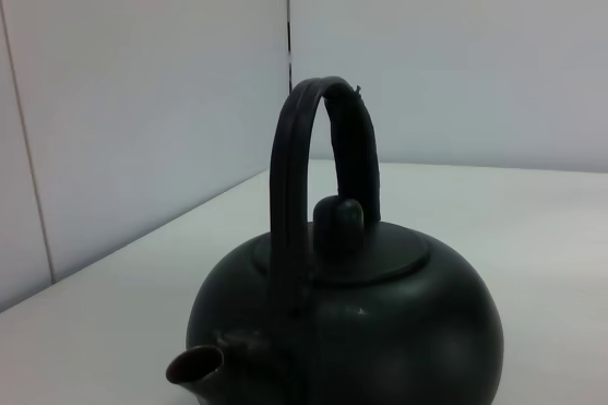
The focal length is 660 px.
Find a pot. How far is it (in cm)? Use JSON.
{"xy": [369, 359], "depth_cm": 23.6}
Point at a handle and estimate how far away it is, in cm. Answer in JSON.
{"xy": [356, 153], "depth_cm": 30.0}
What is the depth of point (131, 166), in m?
0.57
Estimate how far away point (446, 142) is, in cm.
75.0
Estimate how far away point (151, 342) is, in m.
0.40
